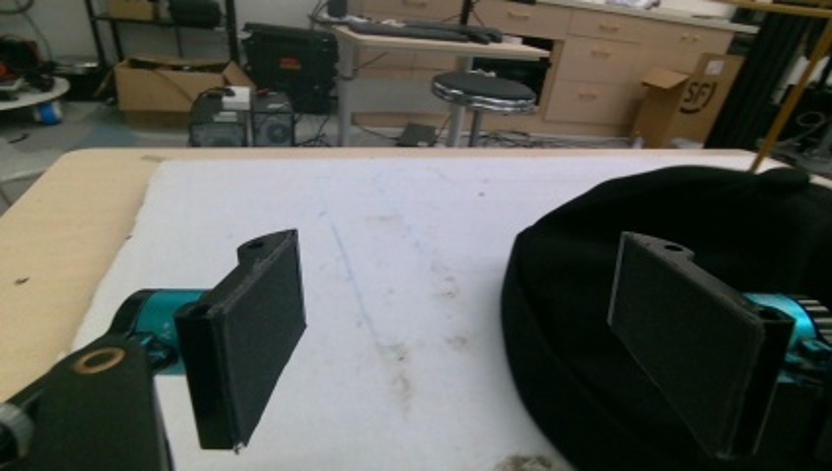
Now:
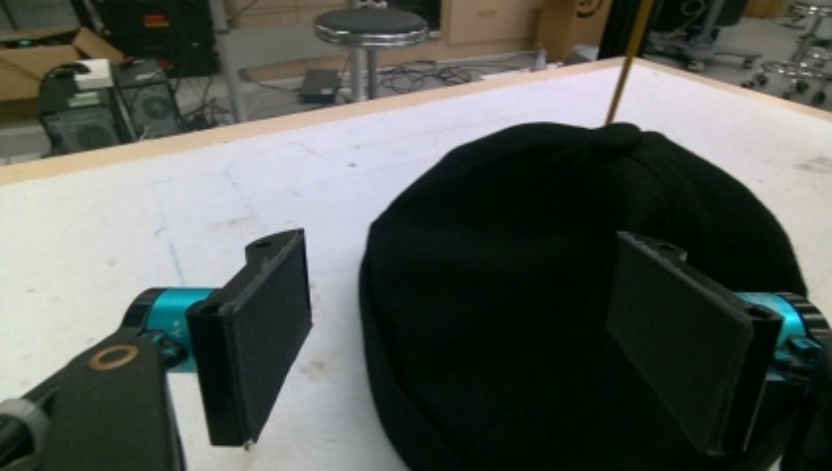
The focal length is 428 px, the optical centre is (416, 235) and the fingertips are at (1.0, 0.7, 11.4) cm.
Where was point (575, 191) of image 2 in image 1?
[738, 219]
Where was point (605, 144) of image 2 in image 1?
[773, 181]
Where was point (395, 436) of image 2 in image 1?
[536, 407]
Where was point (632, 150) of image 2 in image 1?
[801, 189]
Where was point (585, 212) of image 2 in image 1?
[748, 238]
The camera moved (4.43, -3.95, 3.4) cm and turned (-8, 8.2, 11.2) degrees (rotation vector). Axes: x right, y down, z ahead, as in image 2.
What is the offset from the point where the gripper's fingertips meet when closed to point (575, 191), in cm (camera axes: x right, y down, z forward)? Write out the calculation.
In image 1: (738, 219)
Lens distortion: small
With the camera's turn undone = (738, 219) rotated by (8, -8.2, -11.2) degrees = (643, 110)
Disparity in y = 110 - 191 = -81 px
Pixels from centre = 110 - 235 = -125 px
Depth = (focal length * move down - pixels from centre * move ahead) / disparity = (428 * (-3.95) - (-125) * 3.4) / (-81) = (-1690.6 - (-425)) / (-81) = -1265.6 / (-81) = 15.6 cm
Right of the camera = (x - centre x) * depth / focal length = (575 - 416) * 15.6 / 428 = 5.8 cm
Down from the camera = (y - centre y) * depth / focal length = (191 - 235) * 15.6 / 428 = -1.6 cm
Offset = (right, down, depth) - fingertips = (5.8, -1.6, 15.6) - (1.0, 0.7, 11.4) = (4.8, -2.3, 4.2) cm
Between the fingers? no
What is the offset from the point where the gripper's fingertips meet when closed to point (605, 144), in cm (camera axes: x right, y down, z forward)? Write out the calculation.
In image 1: (773, 181)
Lens distortion: small
With the camera's turn undone = (773, 181) rotated by (8, -8.2, -11.2) degrees = (669, 68)
Disparity in y = 68 - 144 = -76 px
Pixels from centre = 68 - 235 = -167 px
Depth = (focal length * move down - pixels from centre * move ahead) / disparity = (428 * (-3.95) - (-167) * 3.4) / (-76) = (-1690.6 - (-567.8)) / (-76) = -1122.8 / (-76) = 14.8 cm
Right of the camera = (x - centre x) * depth / focal length = (605 - 416) * 14.8 / 428 = 6.5 cm
Down from the camera = (y - centre y) * depth / focal length = (144 - 235) * 14.8 / 428 = -3.1 cm
Offset = (right, down, depth) - fingertips = (6.5, -3.1, 14.8) - (1.0, 0.7, 11.4) = (5.5, -3.8, 3.4) cm
Between the fingers? no
